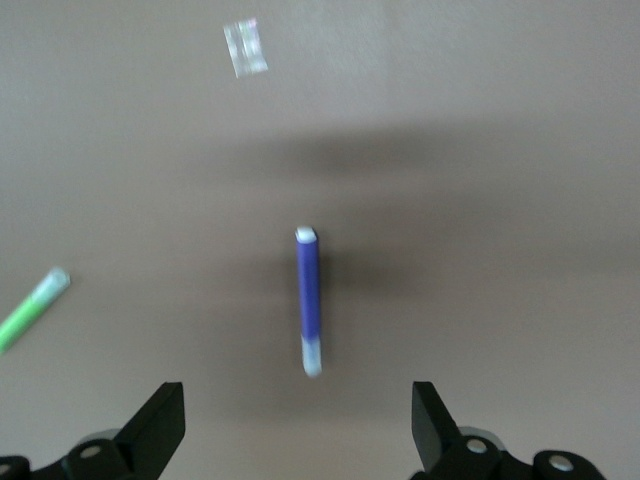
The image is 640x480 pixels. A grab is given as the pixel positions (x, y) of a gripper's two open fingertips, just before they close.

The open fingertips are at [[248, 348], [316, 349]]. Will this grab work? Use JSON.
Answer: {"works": false, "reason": "finger_hits_object"}

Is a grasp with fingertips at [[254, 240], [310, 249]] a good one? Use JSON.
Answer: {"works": false, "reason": "finger_hits_object"}

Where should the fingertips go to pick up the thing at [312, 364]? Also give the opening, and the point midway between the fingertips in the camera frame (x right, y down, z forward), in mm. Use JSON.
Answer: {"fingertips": [[289, 306], [333, 307]], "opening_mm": 37, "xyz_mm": [-10, 52, 325]}

